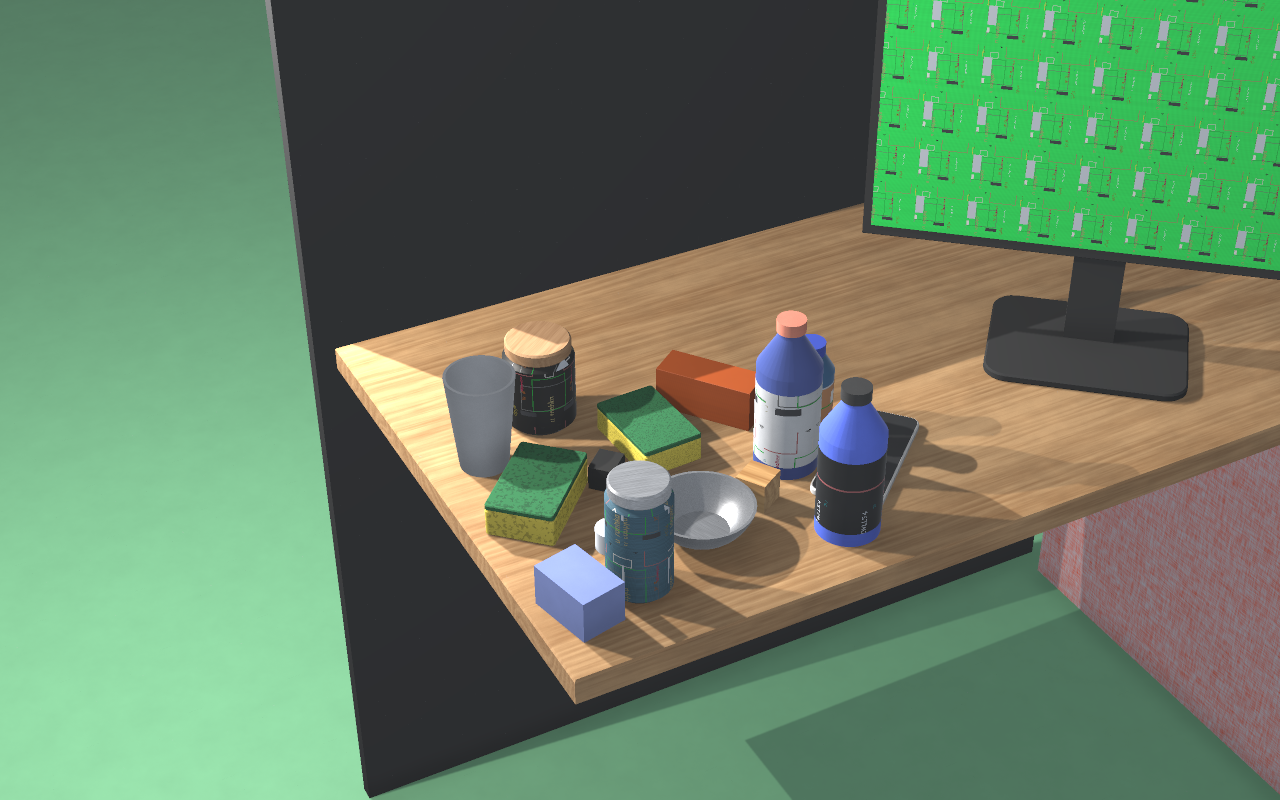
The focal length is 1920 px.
(1) How far into the scene is the block at (579, 593), counting from the camera? A rough figure will do. Reply in plain English.
Solution: The depth is 1.7 meters.
(2) Tell me if the sponge at (536, 493) is beyond 3 meters from the camera. Answer yes or no.
Solution: no
(3) Give me the depth of the spot at pixel (682, 336). A rough figure will do. Reply in plain English.
Solution: Its depth is about 2.2 meters.
